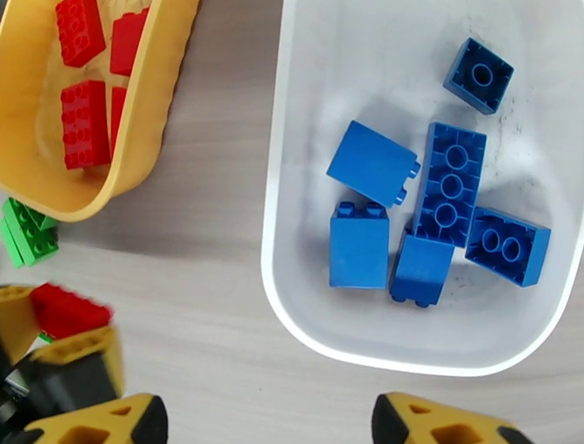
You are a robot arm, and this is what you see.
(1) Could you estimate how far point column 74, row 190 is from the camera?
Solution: about 0.227 metres
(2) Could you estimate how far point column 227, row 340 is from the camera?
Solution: about 0.258 metres
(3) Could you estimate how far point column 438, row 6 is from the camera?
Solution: about 0.177 metres
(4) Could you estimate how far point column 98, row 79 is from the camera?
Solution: about 0.233 metres
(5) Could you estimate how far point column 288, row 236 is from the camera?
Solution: about 0.186 metres
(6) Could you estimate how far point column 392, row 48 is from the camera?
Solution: about 0.191 metres
